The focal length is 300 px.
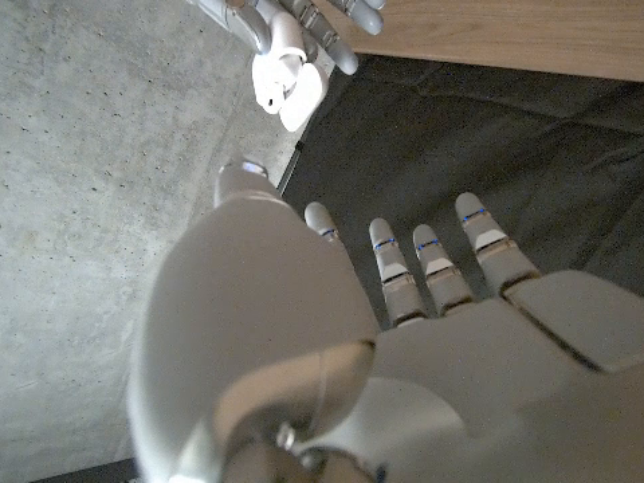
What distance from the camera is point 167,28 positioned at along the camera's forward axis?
0.74 metres

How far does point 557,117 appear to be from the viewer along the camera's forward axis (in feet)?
1.26

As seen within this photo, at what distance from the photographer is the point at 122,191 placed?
832 mm

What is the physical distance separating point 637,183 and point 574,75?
0.522ft

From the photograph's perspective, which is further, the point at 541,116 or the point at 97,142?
the point at 97,142

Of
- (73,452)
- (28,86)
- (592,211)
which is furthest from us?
(73,452)

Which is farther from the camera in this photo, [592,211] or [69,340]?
[69,340]

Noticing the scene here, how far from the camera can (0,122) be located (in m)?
0.69

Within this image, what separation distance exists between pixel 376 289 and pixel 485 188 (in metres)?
0.27

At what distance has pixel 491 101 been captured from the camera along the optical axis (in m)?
0.46

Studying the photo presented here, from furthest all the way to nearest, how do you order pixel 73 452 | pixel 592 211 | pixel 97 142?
pixel 73 452 → pixel 97 142 → pixel 592 211

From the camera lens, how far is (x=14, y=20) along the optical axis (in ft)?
2.12

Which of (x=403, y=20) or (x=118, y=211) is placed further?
(x=118, y=211)

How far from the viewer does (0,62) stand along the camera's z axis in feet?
2.16

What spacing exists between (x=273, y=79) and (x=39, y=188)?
0.82 metres

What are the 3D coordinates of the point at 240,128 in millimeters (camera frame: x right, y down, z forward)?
(-226, -297, 896)

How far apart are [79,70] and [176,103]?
17.9cm

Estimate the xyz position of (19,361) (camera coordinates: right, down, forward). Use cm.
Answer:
(-80.4, 29.9, 89.6)

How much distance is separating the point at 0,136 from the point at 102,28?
0.29 m

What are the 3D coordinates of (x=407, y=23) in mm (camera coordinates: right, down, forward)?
(147, -340, 502)

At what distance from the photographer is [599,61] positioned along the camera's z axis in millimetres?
324

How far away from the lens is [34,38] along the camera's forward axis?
666mm

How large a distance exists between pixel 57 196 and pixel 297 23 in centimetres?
84.4
